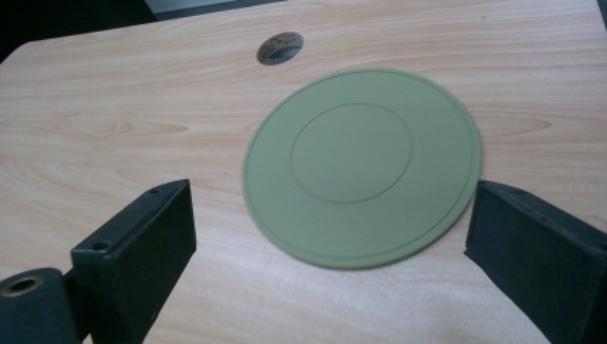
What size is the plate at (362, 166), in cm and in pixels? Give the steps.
Actual size ~ 15.5 cm
Edge pixels: (244, 169), (480, 169)
Apparent size = 480 - 244 = 236 px
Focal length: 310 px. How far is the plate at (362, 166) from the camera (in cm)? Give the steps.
Depth = focal length * actual size / apparent size = 310 * 15.5 / 236 = 20.4 cm
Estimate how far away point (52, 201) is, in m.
0.291
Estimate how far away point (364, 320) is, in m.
0.160
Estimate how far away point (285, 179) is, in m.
0.215
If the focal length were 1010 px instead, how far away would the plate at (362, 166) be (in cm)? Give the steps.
Depth = focal length * actual size / apparent size = 1010 * 15.5 / 236 = 66.3 cm
